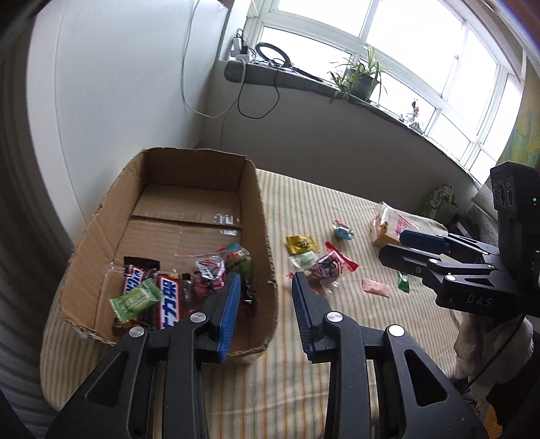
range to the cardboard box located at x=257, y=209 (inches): 8.9
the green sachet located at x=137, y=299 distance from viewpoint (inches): 5.5
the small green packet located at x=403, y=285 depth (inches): 10.6
